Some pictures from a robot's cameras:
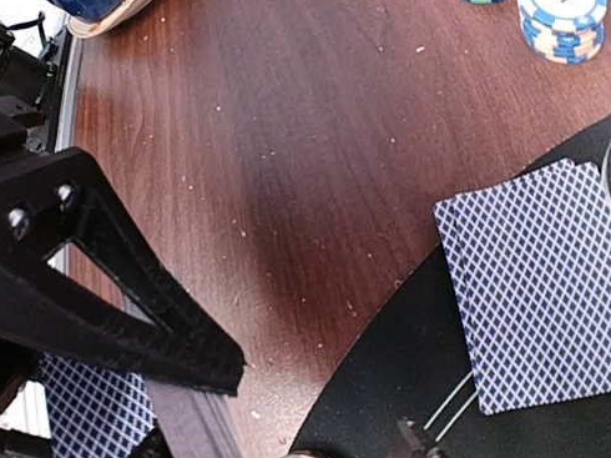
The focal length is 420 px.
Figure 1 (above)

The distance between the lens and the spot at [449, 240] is 0.159 meters.
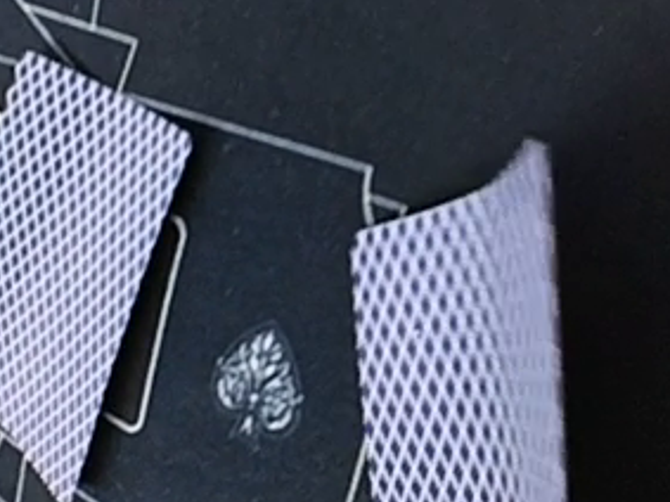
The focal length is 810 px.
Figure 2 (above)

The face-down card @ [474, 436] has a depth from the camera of 0.116 meters.
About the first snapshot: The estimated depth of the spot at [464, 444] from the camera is 0.140 meters.
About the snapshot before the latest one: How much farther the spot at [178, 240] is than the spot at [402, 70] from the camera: 0.042 meters.
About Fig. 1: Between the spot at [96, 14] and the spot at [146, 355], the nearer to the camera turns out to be the spot at [146, 355].
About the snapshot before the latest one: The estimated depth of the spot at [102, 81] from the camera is 0.337 meters.
